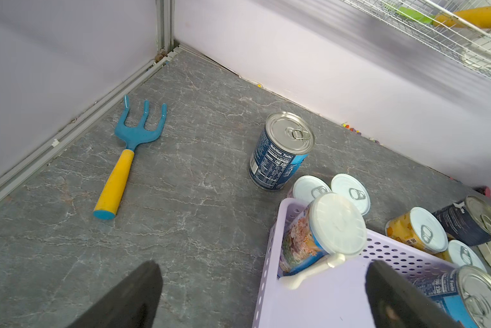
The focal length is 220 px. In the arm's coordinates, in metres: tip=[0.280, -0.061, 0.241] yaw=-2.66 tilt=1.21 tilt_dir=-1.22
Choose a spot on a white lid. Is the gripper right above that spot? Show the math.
White lid: pixel (345, 185)
Going straight down, the gripper lands at: (196, 321)
Error right in the image ≈ 0.219 m
Error up in the image ≈ 0.184 m
Image right, in the arm's axes = (cos(yaw), sin(yaw)) = (cos(-2.66), sin(-2.66)) = (-0.886, -0.463)
Image up, in the arm's axes = (-sin(yaw), cos(yaw)) = (0.463, -0.886)
Move = error right · image right + error up · image up = 0.219 · (-0.886, -0.463) + 0.184 · (0.463, -0.886) = (-0.109, -0.264) m
Goal = tip + move = (0.280, -0.061) + (-0.109, -0.264) = (0.171, -0.325) m
Length of the move = √((-0.109)² + (-0.264)²) = 0.286 m
Lined up (within 0.02 m)? 0.286 ≥ 0.02, so no
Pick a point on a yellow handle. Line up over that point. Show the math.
Yellow handle: pixel (108, 202)
Going straight down, the gripper lands at: (196, 321)
Error right in the image ≈ -0.138 m
Error up in the image ≈ 0.114 m
Image right, in the arm's axes = (cos(yaw), sin(yaw)) = (cos(-2.66), sin(-2.66)) = (-0.886, -0.463)
Image up, in the arm's axes = (-sin(yaw), cos(yaw)) = (0.463, -0.886)
Move = error right · image right + error up · image up = -0.138 · (-0.886, -0.463) + 0.114 · (0.463, -0.886) = (0.175, -0.037) m
Goal = tip + move = (0.280, -0.061) + (0.175, -0.037) = (0.455, -0.098) m
Length of the move = √(0.175² + (-0.037)²) = 0.179 m
Lined up before the move (within 0.02 m)? 0.179 ≥ 0.02, so no
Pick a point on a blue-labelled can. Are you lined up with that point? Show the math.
Blue-labelled can: pixel (286, 143)
Going straight down, the gripper lands at: (196, 321)
Error right in the image ≈ 0.083 m
Error up in the image ≈ 0.198 m
Image right, in the arm's axes = (cos(yaw), sin(yaw)) = (cos(-2.66), sin(-2.66)) = (-0.886, -0.463)
Image up, in the arm's axes = (-sin(yaw), cos(yaw)) = (0.463, -0.886)
Move = error right · image right + error up · image up = 0.083 · (-0.886, -0.463) + 0.198 · (0.463, -0.886) = (0.018, -0.214) m
Goal = tip + move = (0.280, -0.061) + (0.018, -0.214) = (0.298, -0.275) m
Length of the move = √(0.018² + (-0.214)²) = 0.215 m
Lined up (within 0.02 m)? 0.215 ≥ 0.02, so no
